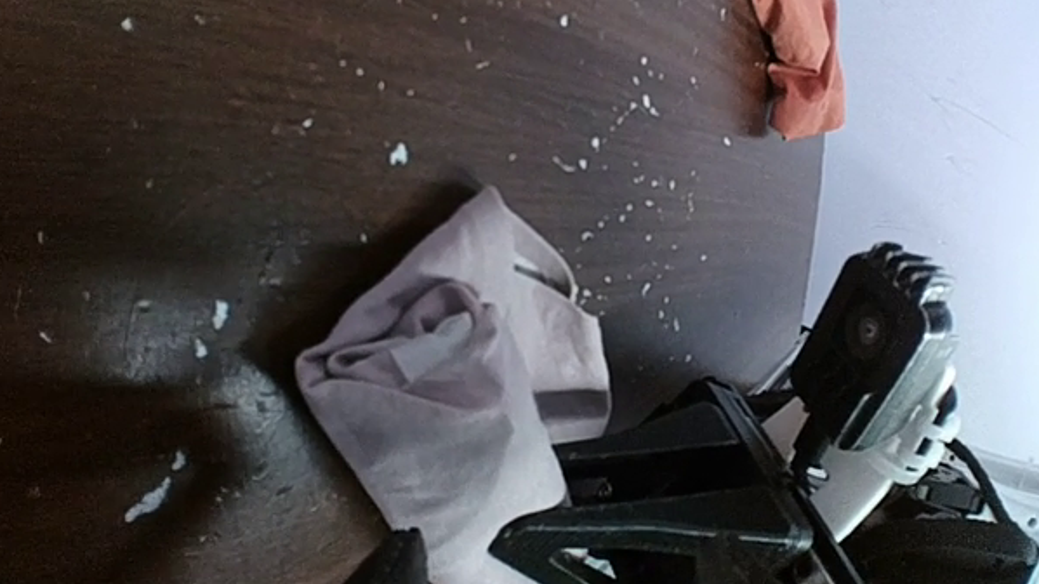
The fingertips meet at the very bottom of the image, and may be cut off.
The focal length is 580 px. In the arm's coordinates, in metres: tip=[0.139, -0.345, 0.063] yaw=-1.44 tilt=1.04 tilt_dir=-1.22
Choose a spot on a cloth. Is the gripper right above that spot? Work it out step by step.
Cloth: pixel (464, 365)
Where the gripper would land: (417, 491)
Gap right in the picture ≈ 0.012 m
Gap up in the picture ≈ 0.027 m
Picture right, in the arm's axes = (cos(yaw), sin(yaw)) = (cos(-1.44), sin(-1.44)) = (0.130, -0.991)
Picture up, in the arm's axes = (-sin(yaw), cos(yaw)) = (0.991, 0.130)
Move = gap right × picture right + gap up × picture up = 0.012 × (0.130, -0.991) + 0.027 × (0.991, 0.130) = (0.028, -0.008) m
New position = tip + move = (0.139, -0.345) + (0.028, -0.008) = (0.167, -0.353) m
Distance to move = √(0.028² + (-0.008)²) = 0.029 m
Lined up (within 0.02 m)? 0.029 ≥ 0.02, so no
